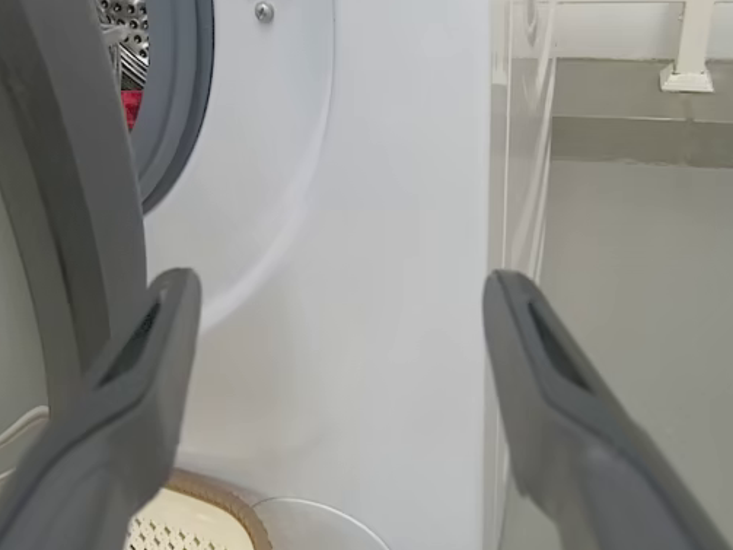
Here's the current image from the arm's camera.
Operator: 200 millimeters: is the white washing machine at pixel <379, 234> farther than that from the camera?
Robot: Yes
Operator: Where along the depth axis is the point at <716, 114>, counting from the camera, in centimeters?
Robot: 107.7 centimeters
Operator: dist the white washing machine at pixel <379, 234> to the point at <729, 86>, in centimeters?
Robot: 104.0 centimeters
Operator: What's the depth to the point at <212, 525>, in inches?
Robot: 18.8 inches
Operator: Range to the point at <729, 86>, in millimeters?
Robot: 1155 millimeters
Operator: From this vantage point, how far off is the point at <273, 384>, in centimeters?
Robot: 41.3 centimeters
